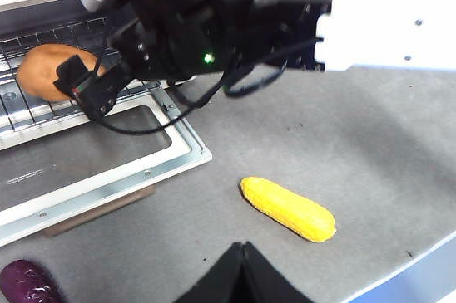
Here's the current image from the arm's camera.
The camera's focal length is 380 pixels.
**In the wrist view, how should the gripper be shifted to sit in line with the purple vegetable, in centimetres? Answer in a sentence.**
The sideways and vertical offset from the gripper's axis to the purple vegetable is 21.6 cm left and 16.1 cm down.

